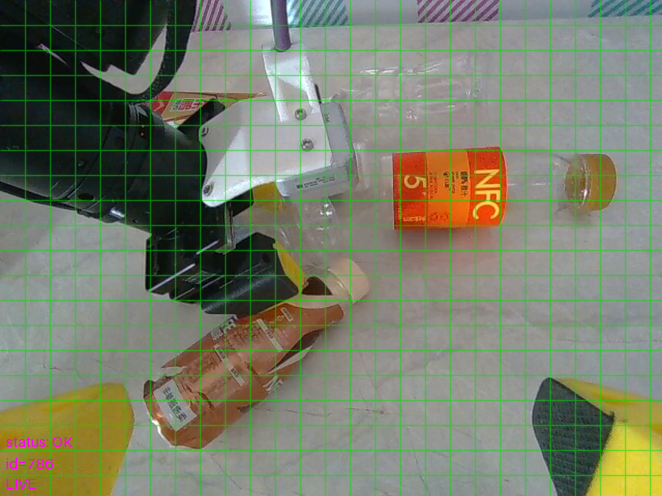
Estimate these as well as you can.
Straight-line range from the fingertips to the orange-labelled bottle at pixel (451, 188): 216mm.
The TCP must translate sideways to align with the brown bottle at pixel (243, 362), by 53mm left.
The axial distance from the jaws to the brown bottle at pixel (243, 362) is 126mm.
